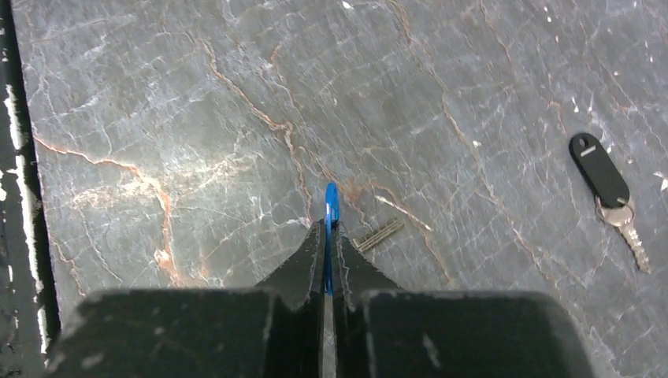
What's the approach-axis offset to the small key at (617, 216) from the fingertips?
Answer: Depth-wise, along the approach, the small key at (617, 216) lies in front of the fingers by 0.030 m.
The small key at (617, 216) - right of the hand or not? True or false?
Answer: True.
